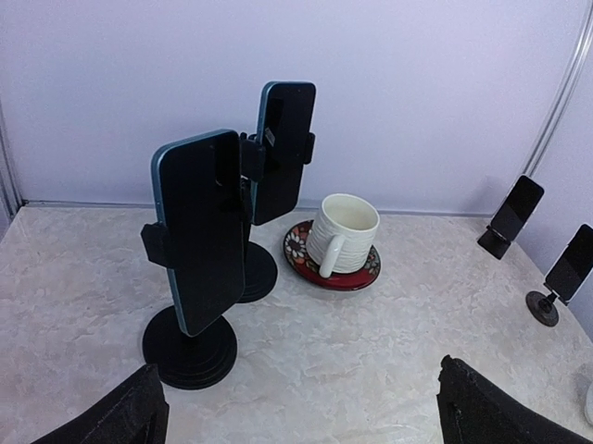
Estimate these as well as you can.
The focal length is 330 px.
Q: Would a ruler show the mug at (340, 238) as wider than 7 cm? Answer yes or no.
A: yes
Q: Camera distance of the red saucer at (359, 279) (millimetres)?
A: I'd estimate 480 mm.
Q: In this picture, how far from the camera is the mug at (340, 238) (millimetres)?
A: Estimated at 441 mm.
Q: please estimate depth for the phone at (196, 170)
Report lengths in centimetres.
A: Maybe 18.8 cm.
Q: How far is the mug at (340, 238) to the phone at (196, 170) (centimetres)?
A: That's roughly 28.4 cm.
